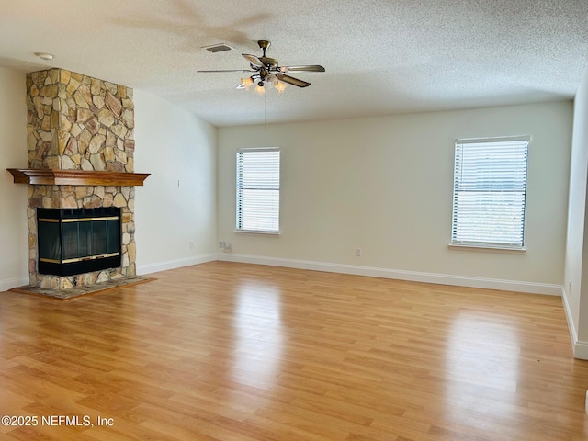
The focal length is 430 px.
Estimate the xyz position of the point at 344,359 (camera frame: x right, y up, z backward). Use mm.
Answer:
(393, -1092, -3389)

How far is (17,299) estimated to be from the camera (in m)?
5.12

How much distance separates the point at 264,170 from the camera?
7848mm

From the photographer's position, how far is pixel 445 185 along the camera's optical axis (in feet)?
20.6

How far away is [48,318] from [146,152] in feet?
10.3

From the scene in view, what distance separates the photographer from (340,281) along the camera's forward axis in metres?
6.46

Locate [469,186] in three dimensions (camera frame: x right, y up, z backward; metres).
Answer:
(2.49, 0.49, -6.12)

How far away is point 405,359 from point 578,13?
2901 mm

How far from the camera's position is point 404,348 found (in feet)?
12.0

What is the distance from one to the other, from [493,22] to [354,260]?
14.0 feet

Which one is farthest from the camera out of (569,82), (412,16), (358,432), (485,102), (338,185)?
(338,185)

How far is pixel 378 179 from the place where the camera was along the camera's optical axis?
266 inches

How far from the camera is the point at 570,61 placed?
13.6ft

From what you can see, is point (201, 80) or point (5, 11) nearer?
point (5, 11)

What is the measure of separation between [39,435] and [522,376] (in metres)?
3.12

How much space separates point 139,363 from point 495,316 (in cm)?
363

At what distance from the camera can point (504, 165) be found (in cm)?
589

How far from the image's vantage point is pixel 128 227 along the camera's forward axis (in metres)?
6.45

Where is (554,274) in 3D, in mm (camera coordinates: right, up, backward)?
(3420, -706, -5672)

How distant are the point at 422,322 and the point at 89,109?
499 centimetres

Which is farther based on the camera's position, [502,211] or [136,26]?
[502,211]

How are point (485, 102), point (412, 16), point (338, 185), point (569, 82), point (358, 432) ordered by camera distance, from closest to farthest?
point (358, 432), point (412, 16), point (569, 82), point (485, 102), point (338, 185)
